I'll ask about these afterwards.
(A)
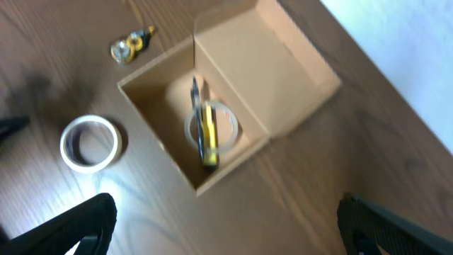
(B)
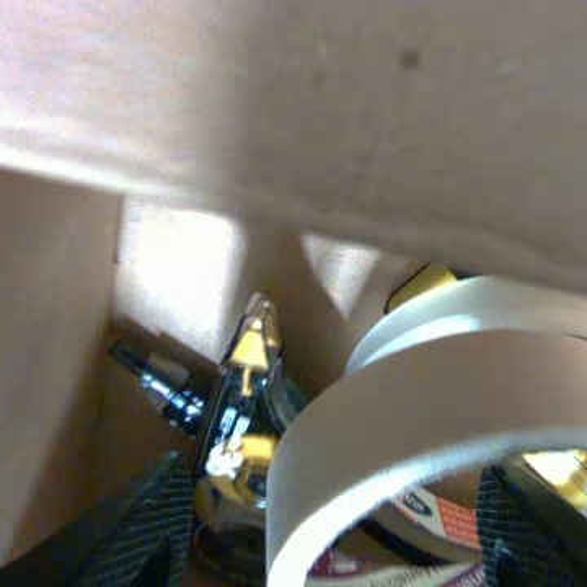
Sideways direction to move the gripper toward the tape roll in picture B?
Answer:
Right.
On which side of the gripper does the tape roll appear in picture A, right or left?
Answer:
Left.
